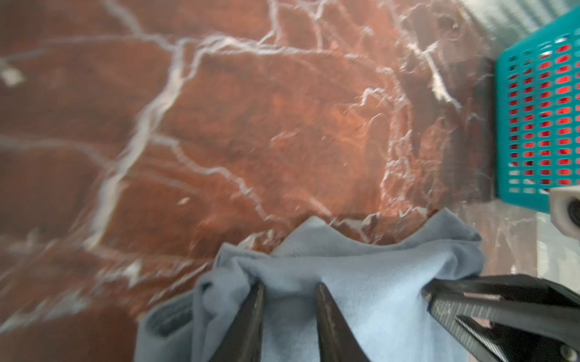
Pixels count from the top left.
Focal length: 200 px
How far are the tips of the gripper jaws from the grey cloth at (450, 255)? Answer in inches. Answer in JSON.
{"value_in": 5.8}

